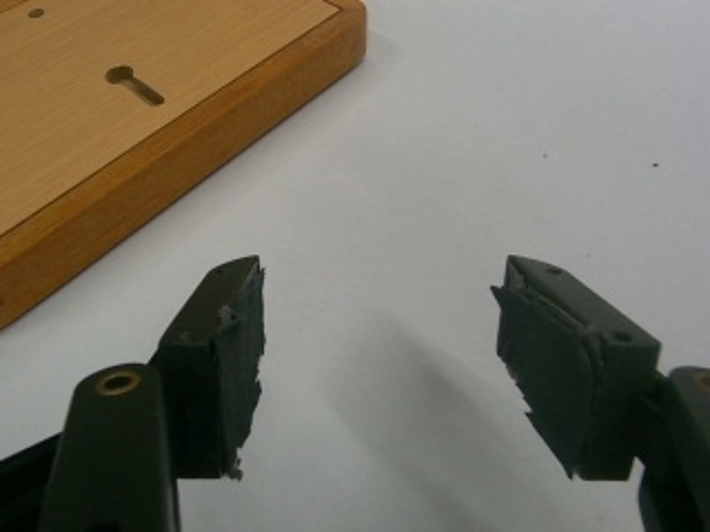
**What is the distance between the camera and the point at (56, 142)? Answer in a sentence.**
The camera is separated from the point at (56, 142) by 14.6 cm.

**Find the distance between the point at (52, 262) and the camera. Answer in a sentence.**
The camera is separated from the point at (52, 262) by 13.6 cm.

**please estimate depth for the point at (407, 502)
Answer in a sentence.**
From the lens, the point at (407, 502) is about 11.3 cm away.

**What's the depth of the point at (16, 76) in this frame? Answer in a sentence.**
The range from the camera to the point at (16, 76) is 16.2 cm.

**Is the point at (94, 247) farther from the camera than the point at (209, 413), or is it the other way around? Answer in a sentence.**
Between the point at (94, 247) and the point at (209, 413), the one lying at greater depth is the point at (94, 247).

**Need depth of the point at (222, 67) from the camera. Answer in a sentence.**
The distance between the lens and the point at (222, 67) is 16.4 cm.

